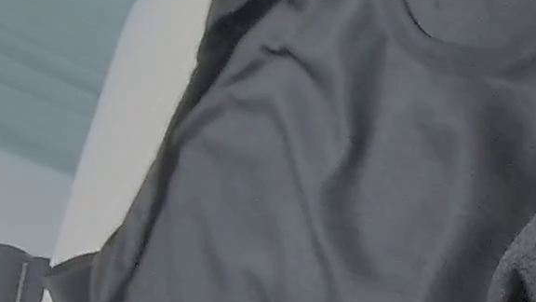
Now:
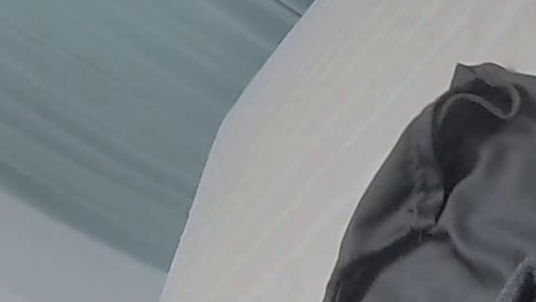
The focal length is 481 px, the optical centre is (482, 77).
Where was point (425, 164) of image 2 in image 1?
out of view
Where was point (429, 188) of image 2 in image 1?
out of view
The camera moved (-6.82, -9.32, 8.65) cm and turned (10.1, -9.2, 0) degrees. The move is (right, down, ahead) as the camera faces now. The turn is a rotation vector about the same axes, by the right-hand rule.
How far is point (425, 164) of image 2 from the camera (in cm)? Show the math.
Match in image 1: out of view, so can't triangulate
Depth by eye ≈ 26.4 cm
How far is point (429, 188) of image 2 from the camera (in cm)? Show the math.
Match in image 1: out of view, so can't triangulate
Depth by eye ≈ 27.0 cm
